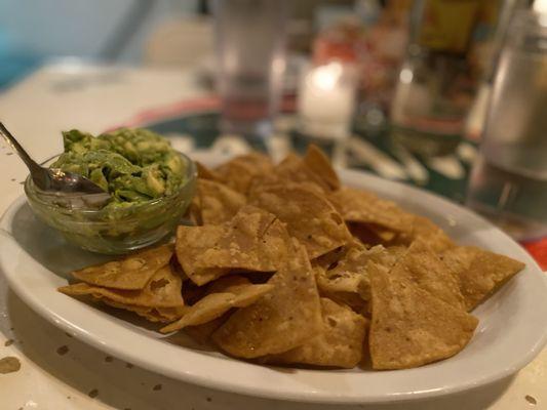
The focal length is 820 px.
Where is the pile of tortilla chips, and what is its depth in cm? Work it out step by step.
Location: (306, 273)
Endpoints: (76, 273), (511, 277)
Size in pixels = √((511 - 76)² + (277 - 273)²) = 435 px
Real size ≈ 23.2 cm
Depth = focal length × real size / size in pixels = 820 × 23.2 / 435 = 43.7 cm
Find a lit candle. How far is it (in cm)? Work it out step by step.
Location: (326, 100)
Endpoints: (322, 137), (331, 63)
Size in pixels = √((331 - 322)² + (137 - 63)²) = 75 px
Real size ≈ 7.0 cm
Depth = focal length × real size / size in pixels = 820 × 7.0 / 75 = 76.5 cm
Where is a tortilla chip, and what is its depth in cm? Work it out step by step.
Location: (144, 297)
Endpoints: (60, 291), (180, 290)
Size in pixels = √((180 - 60)² + (291 - 290)²) = 120 px
Real size ≈ 6.1 cm
Depth = focal length × real size / size in pixels = 820 × 6.1 / 120 = 41.7 cm
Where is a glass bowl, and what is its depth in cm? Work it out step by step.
Location: (117, 219)
Endpoints: (41, 219), (187, 207)
Size in pixels = √((187 - 41)² + (219 - 207)²) = 146 px
Real size ≈ 7.9 cm
Depth = focal length × real size / size in pixels = 820 × 7.9 / 146 = 44.4 cm
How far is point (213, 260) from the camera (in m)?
0.42
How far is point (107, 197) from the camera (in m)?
0.43
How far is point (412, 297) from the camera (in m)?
0.43
